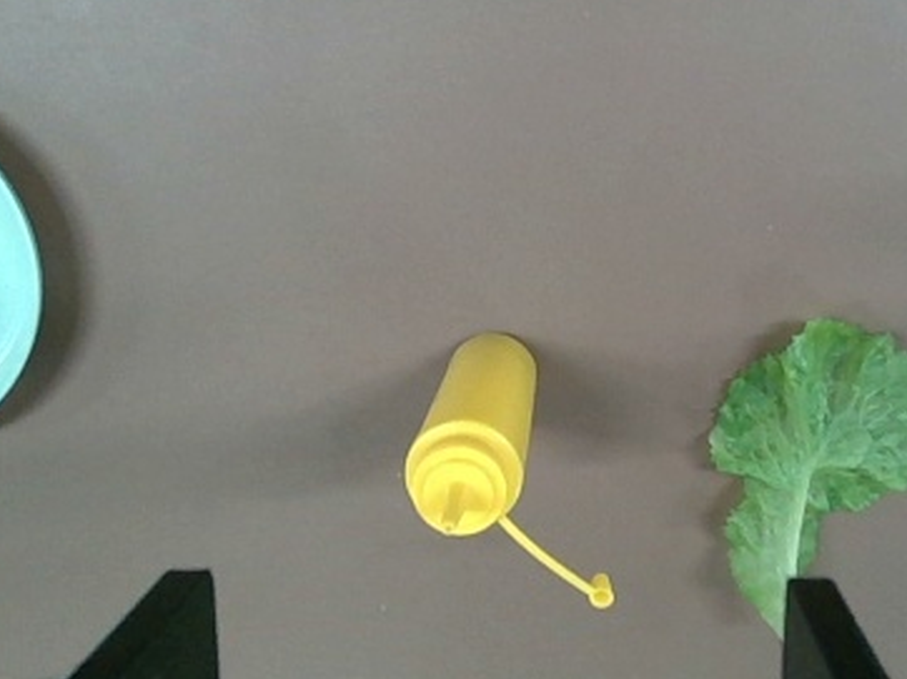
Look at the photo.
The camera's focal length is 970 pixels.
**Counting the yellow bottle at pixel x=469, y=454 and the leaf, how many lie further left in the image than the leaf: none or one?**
one

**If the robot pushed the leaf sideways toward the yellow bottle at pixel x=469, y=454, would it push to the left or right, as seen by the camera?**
left

